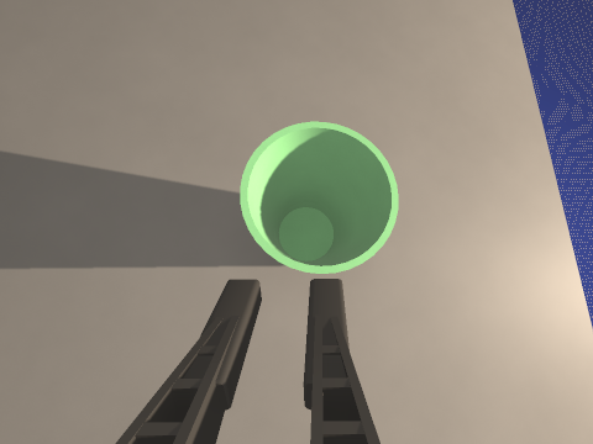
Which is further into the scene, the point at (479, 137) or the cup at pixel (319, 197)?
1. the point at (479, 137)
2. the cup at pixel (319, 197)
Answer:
1
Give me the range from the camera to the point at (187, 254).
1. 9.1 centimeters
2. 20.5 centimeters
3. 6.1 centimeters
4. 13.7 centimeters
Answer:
2
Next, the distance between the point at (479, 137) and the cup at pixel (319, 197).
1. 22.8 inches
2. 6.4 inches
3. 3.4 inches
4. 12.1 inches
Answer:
2
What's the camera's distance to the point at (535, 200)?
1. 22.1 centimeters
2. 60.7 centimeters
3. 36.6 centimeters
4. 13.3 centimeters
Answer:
1
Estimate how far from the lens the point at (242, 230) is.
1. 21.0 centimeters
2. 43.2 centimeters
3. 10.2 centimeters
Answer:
1
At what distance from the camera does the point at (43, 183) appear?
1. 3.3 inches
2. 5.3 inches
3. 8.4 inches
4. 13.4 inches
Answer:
3
